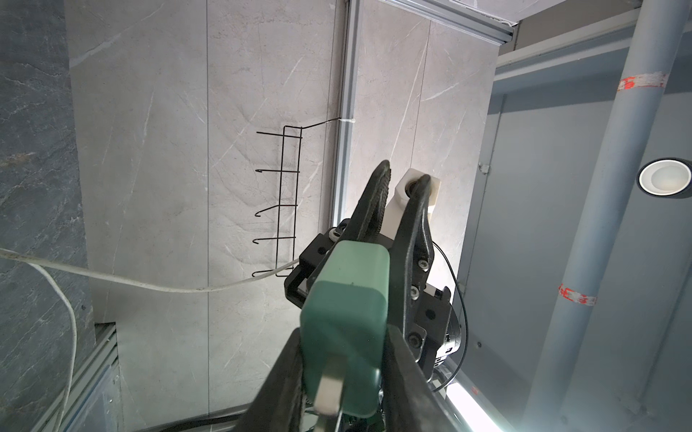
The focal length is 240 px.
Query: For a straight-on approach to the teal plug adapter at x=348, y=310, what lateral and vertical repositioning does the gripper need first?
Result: 0.0 inches right, then 1.2 inches up.
